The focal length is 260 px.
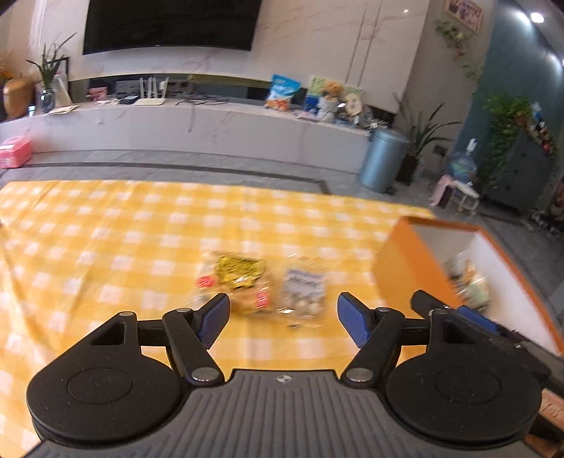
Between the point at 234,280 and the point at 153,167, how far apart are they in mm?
1265

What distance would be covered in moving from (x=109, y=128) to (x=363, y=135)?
1.624m

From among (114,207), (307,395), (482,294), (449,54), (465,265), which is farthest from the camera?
(449,54)

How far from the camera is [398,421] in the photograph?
0.142 ft

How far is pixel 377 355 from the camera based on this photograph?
2.64 inches

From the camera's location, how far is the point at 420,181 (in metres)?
1.946

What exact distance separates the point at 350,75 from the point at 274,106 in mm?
575

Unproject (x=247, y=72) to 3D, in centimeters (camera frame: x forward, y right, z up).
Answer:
(144.8, -23.0, 102.7)

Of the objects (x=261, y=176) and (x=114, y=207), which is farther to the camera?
(x=261, y=176)

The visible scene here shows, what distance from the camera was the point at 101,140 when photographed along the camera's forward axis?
1.323m

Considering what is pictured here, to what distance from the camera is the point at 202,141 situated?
146.6cm

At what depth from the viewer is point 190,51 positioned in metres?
1.291

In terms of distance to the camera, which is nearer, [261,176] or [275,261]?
[275,261]

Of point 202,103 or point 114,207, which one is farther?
point 202,103

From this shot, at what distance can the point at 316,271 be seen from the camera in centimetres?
34.8

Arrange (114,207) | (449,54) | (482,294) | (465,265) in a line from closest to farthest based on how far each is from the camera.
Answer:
(482,294) < (465,265) < (114,207) < (449,54)

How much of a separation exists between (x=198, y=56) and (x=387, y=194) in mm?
1502

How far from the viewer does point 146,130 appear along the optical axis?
4.441 ft

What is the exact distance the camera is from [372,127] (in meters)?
1.633

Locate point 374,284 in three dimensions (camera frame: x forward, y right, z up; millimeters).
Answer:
(369, 134, -75)

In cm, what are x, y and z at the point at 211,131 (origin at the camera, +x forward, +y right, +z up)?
(144.0, -43.0, 60.0)

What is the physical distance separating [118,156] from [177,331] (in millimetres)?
1649

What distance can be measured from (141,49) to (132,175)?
0.901 meters
